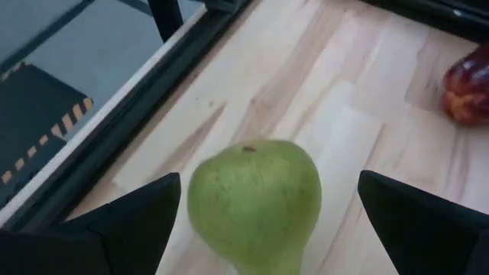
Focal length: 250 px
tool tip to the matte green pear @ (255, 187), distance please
0.3 inches
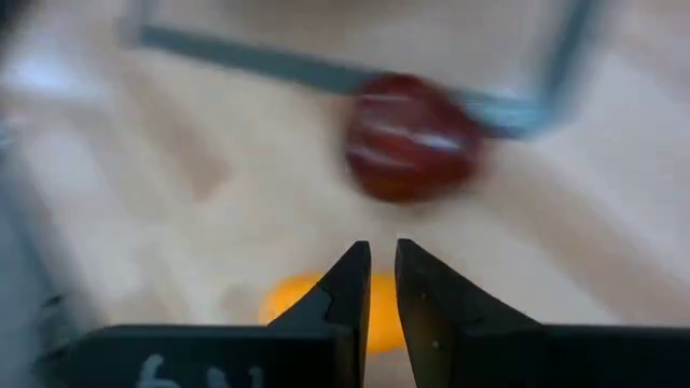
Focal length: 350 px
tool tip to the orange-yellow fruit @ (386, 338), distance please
4.2 inches
